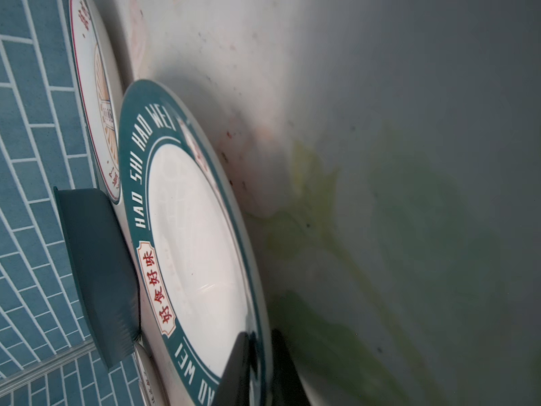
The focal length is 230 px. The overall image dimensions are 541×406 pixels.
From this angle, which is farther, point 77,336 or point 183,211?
point 77,336

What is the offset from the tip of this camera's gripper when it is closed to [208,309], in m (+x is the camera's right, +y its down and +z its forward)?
(-0.030, 0.005, 0.040)

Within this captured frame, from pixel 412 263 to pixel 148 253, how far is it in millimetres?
201

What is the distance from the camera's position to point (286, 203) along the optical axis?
0.07 m

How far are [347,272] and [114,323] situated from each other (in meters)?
0.42

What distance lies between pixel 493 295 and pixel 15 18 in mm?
571

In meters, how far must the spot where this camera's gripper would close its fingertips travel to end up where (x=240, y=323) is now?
0.01

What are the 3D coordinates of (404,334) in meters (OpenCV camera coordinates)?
(0.031, 0.029, 0.054)

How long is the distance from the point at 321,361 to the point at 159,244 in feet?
0.50

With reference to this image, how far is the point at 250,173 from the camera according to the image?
0.279 feet

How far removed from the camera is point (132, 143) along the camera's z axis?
14.4cm

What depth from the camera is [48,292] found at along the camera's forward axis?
59.0 cm

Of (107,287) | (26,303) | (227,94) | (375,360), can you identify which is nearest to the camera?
(375,360)

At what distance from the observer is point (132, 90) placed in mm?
114

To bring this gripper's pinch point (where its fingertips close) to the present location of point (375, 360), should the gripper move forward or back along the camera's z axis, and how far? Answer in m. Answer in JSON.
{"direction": "back", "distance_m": 0.031}

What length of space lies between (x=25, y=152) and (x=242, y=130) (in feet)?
1.84

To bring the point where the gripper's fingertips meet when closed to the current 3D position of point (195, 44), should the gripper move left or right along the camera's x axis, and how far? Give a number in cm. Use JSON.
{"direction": "left", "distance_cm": 2.5}

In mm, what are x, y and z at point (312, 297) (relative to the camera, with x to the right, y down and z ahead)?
(13, 28, 73)

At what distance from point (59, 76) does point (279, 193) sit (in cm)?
52.7

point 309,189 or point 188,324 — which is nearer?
point 309,189

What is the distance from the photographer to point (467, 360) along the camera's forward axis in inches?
1.82

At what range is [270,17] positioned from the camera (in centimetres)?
6.7

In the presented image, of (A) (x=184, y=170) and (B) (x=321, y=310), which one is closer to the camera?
(B) (x=321, y=310)

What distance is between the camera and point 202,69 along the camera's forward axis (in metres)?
0.10

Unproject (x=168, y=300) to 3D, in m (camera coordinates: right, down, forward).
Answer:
(-0.087, 0.078, 0.186)

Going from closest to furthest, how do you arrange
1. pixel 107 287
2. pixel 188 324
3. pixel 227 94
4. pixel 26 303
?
pixel 227 94 < pixel 188 324 < pixel 107 287 < pixel 26 303

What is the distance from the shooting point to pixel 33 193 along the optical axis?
0.45 m
